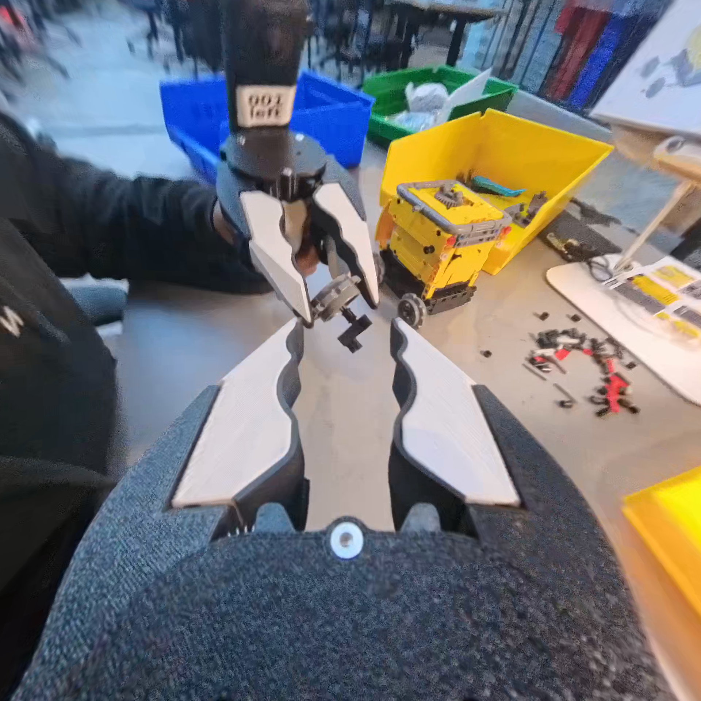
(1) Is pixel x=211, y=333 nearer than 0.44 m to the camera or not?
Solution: yes
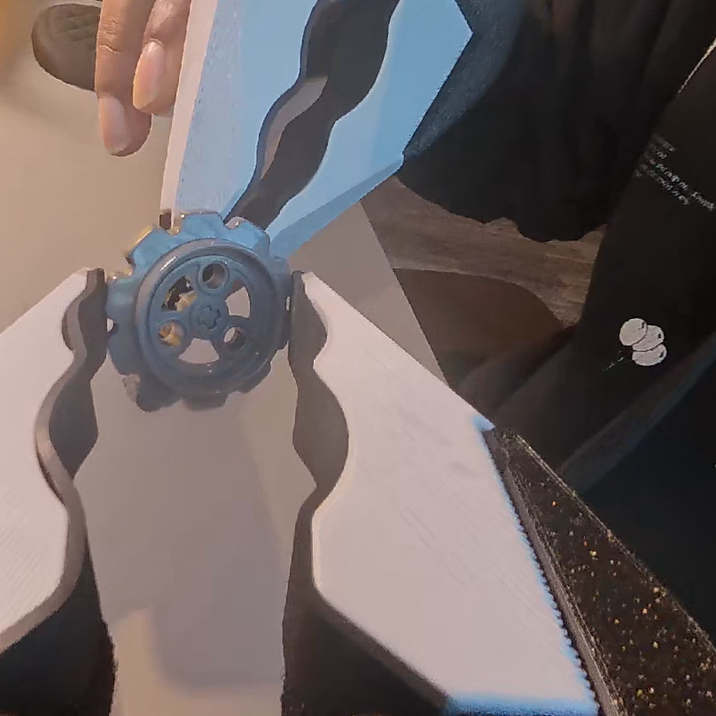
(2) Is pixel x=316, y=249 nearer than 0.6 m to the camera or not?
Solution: yes
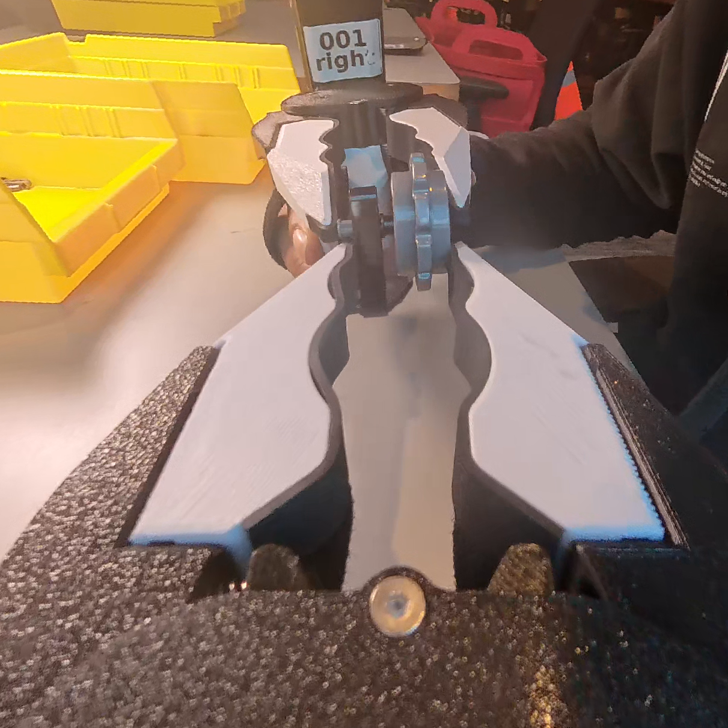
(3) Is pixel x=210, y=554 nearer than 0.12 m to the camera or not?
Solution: yes
